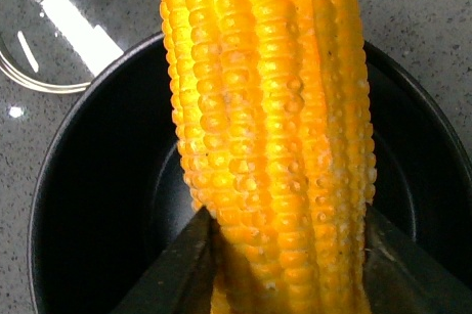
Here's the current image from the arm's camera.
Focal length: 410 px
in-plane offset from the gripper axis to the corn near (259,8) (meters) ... left 0.004 and up 0.047
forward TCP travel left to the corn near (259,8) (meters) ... 0.012
